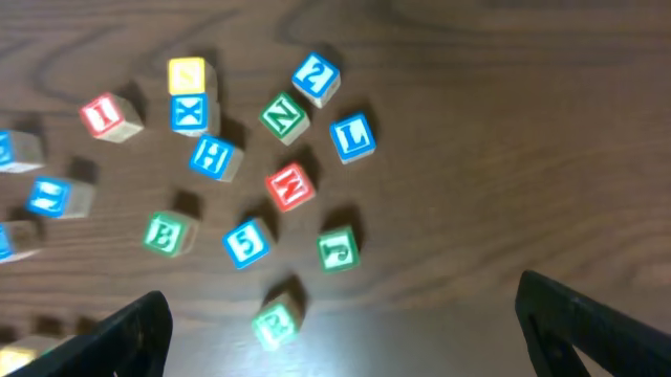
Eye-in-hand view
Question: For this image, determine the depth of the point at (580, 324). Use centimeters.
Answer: 7.1 centimeters.

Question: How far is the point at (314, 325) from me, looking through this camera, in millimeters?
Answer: 303 millimeters.

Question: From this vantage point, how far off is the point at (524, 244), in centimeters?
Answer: 29.6 centimeters.

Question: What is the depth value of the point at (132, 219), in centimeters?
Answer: 31.3 centimeters.

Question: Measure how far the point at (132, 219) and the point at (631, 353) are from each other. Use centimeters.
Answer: 34.8 centimeters.

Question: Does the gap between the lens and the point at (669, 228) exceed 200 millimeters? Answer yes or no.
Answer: Yes.

